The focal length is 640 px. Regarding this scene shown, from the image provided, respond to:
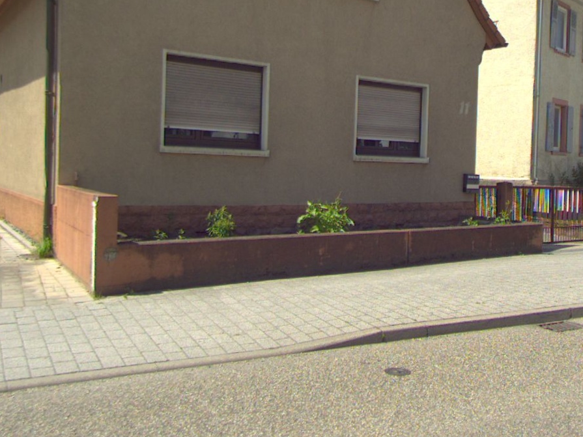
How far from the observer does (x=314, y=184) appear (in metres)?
11.0

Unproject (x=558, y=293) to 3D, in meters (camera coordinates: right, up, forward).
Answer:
(3.08, -0.83, 7.20)

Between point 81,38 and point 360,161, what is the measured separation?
16.6 feet

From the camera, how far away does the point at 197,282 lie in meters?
7.33

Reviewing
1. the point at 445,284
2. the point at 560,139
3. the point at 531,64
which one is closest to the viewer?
the point at 445,284

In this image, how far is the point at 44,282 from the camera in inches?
282

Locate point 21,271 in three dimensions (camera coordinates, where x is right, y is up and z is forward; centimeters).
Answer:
(-308, -57, 776)

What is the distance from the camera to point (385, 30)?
11.5 meters

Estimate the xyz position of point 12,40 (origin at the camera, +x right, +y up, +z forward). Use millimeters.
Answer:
(-4678, 2906, 11171)

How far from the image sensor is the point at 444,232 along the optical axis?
9.86 meters

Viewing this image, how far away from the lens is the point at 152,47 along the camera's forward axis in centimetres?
930

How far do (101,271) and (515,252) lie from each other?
21.9 feet

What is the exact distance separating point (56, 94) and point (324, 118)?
432 centimetres

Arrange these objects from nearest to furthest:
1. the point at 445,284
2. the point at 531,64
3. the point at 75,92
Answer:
the point at 445,284 < the point at 75,92 < the point at 531,64

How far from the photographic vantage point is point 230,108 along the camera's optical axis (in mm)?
10242

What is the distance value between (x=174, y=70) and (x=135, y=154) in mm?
1386

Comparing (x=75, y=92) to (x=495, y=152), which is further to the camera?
(x=495, y=152)

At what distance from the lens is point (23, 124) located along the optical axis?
34.0 ft

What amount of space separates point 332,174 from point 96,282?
5284mm

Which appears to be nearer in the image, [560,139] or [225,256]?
[225,256]

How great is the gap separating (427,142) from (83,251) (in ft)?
24.2

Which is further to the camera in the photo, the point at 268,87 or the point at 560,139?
the point at 560,139

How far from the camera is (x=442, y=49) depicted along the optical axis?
12331 mm
